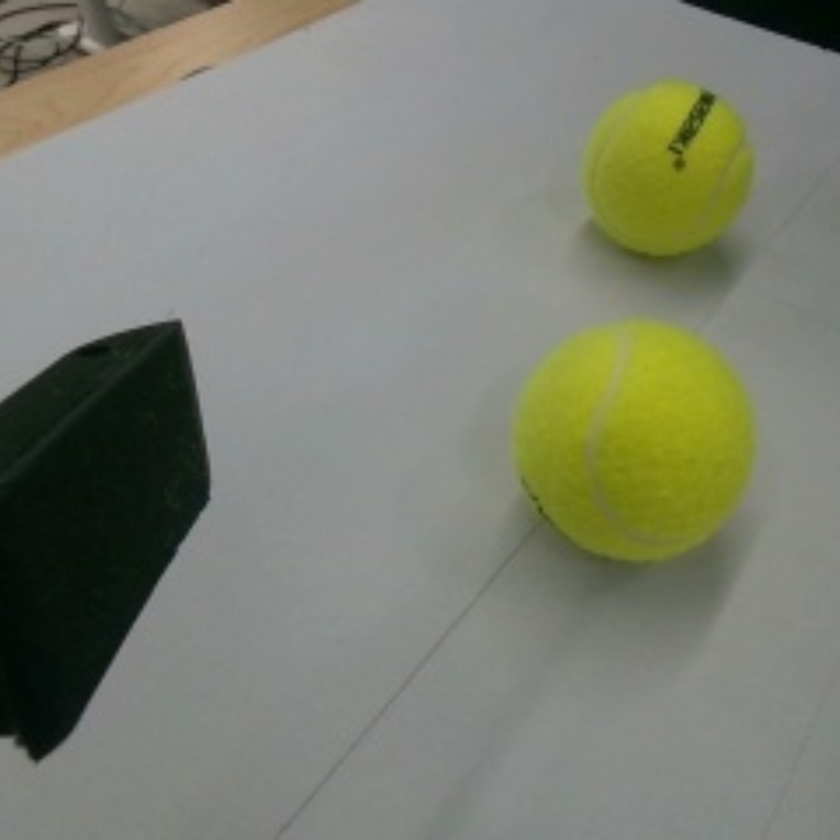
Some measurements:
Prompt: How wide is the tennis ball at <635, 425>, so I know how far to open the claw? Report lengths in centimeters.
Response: 6.2 cm

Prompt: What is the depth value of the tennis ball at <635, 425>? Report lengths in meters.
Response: 0.183 m

